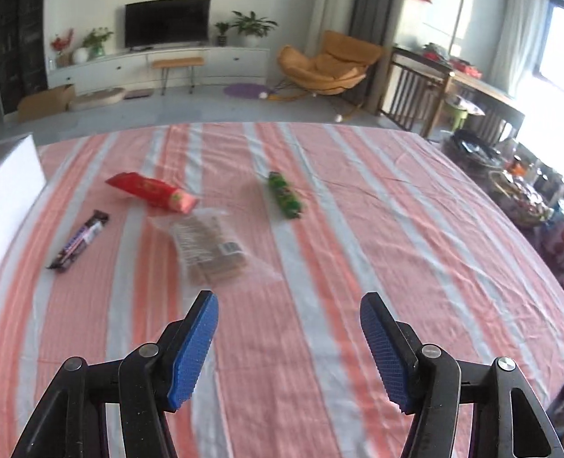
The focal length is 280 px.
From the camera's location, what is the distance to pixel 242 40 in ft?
6.93

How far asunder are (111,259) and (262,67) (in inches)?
99.89

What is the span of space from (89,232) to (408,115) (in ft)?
7.08

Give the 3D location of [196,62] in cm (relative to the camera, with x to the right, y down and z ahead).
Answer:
(-71.8, -138.3, 190.9)

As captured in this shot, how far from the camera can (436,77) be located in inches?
61.44

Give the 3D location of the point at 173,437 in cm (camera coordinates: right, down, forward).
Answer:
(-8.2, 15.6, 15.0)

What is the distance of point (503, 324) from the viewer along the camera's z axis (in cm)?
24.8

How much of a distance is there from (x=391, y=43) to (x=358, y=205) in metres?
2.12

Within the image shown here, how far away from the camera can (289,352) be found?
0.22 metres

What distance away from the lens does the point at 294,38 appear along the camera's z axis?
2191 mm

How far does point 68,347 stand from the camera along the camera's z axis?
17.7cm

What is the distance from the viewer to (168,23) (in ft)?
6.00

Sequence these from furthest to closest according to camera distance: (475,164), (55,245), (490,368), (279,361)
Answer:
(475,164) > (55,245) > (279,361) > (490,368)

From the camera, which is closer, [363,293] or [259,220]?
[363,293]

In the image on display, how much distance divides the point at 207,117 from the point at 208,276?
169.7 cm

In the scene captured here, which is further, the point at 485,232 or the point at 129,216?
the point at 485,232

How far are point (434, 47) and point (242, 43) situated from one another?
170.7 centimetres

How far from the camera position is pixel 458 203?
1.426ft

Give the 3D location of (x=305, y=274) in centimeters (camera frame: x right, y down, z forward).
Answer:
(2.4, 4.7, 28.3)

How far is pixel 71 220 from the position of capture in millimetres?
284

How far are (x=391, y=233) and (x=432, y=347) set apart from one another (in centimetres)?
29.3

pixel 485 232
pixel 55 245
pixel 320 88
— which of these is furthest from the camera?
pixel 320 88

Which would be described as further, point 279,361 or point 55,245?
point 55,245
